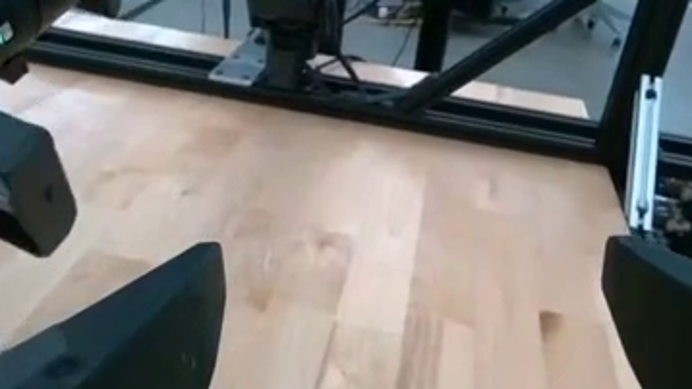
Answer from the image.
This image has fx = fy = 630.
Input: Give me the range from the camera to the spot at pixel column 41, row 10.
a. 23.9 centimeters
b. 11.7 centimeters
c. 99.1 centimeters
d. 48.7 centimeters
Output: a.
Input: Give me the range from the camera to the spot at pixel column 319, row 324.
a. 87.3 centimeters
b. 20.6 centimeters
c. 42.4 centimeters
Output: c.
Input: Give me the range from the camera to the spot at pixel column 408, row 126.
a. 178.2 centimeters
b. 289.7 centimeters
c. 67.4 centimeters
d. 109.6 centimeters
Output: c.
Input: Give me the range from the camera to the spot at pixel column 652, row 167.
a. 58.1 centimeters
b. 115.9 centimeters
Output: a.
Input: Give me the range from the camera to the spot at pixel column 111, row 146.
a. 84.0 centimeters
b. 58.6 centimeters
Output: b.
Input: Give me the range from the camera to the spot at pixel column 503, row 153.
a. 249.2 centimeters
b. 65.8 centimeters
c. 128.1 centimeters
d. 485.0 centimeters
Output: b.
